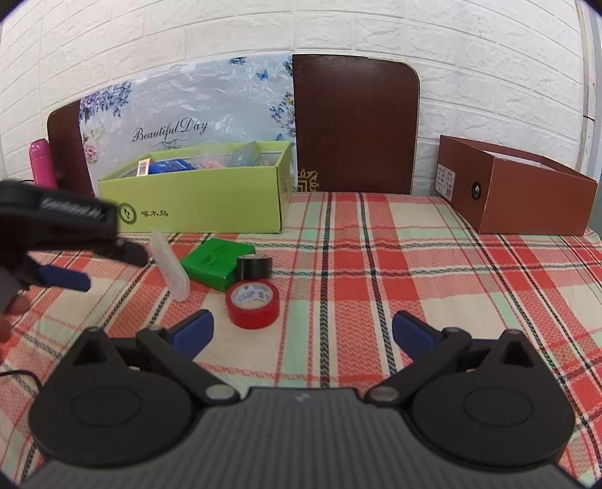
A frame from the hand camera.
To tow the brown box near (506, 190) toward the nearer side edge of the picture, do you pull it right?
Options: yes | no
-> yes
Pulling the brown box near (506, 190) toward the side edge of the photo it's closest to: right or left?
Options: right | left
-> right
